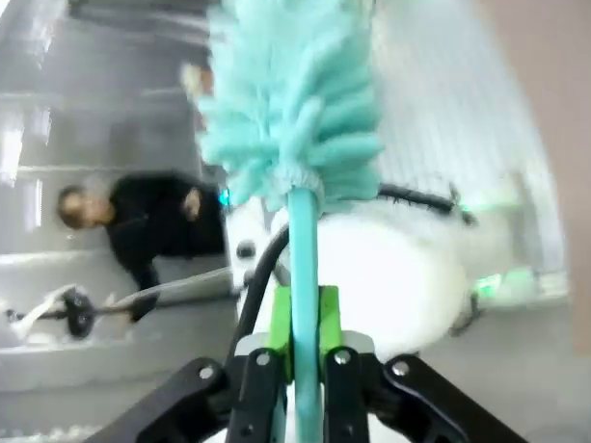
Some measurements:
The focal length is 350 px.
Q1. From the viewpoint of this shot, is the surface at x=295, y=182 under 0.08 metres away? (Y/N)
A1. N.

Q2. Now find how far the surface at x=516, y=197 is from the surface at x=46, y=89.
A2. 3.055 metres.

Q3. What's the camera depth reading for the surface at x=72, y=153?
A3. 2.214 metres.

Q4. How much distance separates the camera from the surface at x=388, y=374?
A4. 0.092 metres.

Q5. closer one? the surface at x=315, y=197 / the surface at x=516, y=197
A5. The surface at x=315, y=197.

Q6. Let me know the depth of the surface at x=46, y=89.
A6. 2.137 metres.

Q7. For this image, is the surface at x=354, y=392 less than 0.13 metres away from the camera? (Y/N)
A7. Y.

